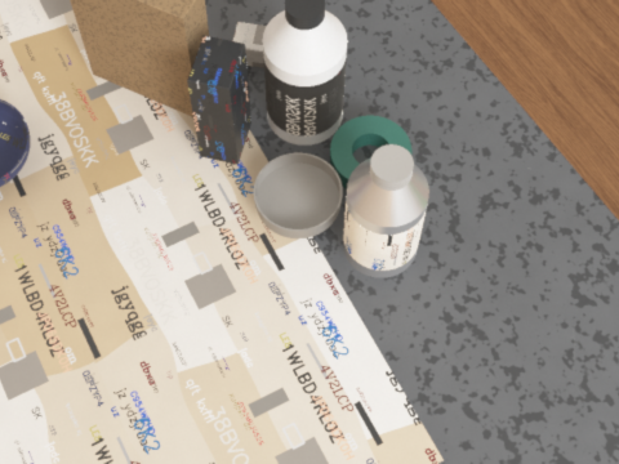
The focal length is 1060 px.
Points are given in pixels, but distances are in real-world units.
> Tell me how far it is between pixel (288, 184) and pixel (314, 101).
7.7 centimetres
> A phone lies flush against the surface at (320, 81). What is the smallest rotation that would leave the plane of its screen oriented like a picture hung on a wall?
0 degrees
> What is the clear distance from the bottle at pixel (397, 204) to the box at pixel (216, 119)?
10.7 centimetres
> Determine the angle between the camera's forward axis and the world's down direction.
26 degrees
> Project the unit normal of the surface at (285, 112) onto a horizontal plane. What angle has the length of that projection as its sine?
90 degrees
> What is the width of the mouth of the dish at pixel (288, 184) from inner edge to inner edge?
6.9 centimetres
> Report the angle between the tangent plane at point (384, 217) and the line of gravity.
33 degrees
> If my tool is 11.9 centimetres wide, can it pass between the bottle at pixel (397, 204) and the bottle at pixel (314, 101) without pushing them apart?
nope
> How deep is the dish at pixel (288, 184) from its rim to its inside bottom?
1.3 centimetres
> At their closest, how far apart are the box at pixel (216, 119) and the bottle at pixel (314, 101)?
1.4 centimetres
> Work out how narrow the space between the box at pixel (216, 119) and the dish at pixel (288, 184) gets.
2.4 centimetres
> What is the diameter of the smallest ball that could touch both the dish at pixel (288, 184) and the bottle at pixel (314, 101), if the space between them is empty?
1.8 centimetres
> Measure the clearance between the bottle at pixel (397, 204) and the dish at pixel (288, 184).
1.1 centimetres
